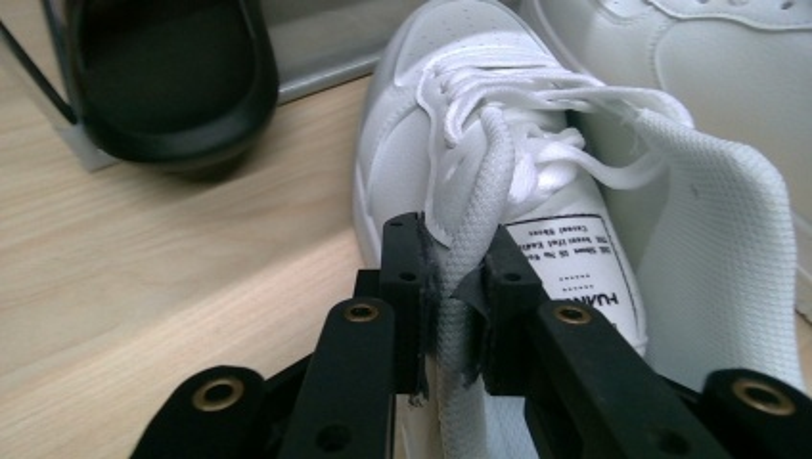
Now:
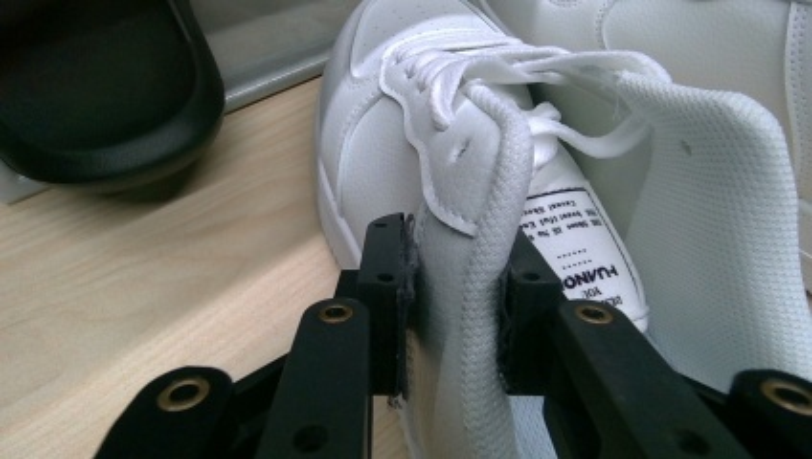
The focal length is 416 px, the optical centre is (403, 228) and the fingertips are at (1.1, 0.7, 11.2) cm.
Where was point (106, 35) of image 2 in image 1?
[182, 26]
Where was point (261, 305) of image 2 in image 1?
[290, 287]
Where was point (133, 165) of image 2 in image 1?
[191, 150]
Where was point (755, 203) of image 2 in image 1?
[751, 254]
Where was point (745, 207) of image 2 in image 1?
[742, 256]
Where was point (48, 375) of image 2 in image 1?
[108, 325]
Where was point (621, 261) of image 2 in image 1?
[624, 290]
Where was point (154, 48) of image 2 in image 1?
[221, 41]
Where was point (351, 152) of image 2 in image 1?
[383, 156]
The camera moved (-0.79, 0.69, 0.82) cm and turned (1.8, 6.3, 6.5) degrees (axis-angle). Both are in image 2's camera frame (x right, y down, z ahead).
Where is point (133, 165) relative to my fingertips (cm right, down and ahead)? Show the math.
In image 1: (191, 150)
Lens distortion: small
Corrected for the turn = (191, 150) rotated by (-1.8, -6.3, -6.5) degrees = (124, 187)
Shift in y = 187 - 165 = 22 px
Pixels from centre = 187 - 228 = -41 px
Depth = (focal length * move down - pixels from centre * move ahead) / shift = (416 * 0.69 - (-41) * 0.82) / 22 = (287.04 - (-33.62)) / 22 = 320.66 / 22 = 14.6 cm
Right of the camera = (x - centre x) * depth / focal length = (133 - 403) * 14.6 / 416 = -9.5 cm
Down from the camera = (y - centre y) * depth / focal length = (165 - 228) * 14.6 / 416 = -2.2 cm
From the fingertips = (right, down, depth) - fingertips = (-9.5, -2.2, 14.6) - (1.1, 0.7, 11.2) = (-10.6, -2.9, 3.4) cm
Between the fingers? no
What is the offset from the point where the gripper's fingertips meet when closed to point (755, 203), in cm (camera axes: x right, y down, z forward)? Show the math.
In image 1: (751, 254)
Lens distortion: small
Corrected for the turn = (751, 254) rotated by (-1.8, -6.3, -6.5) degrees = (681, 231)
Shift in x = 681 - 755 = -74 px
Pixels from centre = 681 - 403 = 278 px
Depth = (focal length * move right - pixels from centre * move ahead) / shift = (416 * (-0.79) - 278 * 0.82) / (-74) = (-328.64 - 227.96) / (-74) = -556.6 / (-74) = 7.5 cm
Right of the camera = (x - centre x) * depth / focal length = (755 - 403) * 7.5 / 416 = 6.3 cm
Down from the camera = (y - centre y) * depth / focal length = (203 - 228) * 7.5 / 416 = -0.5 cm
From the fingertips = (right, down, depth) - fingertips = (6.3, -0.5, 7.5) - (1.1, 0.7, 11.2) = (5.2, -1.2, -3.7) cm
Between the fingers? no
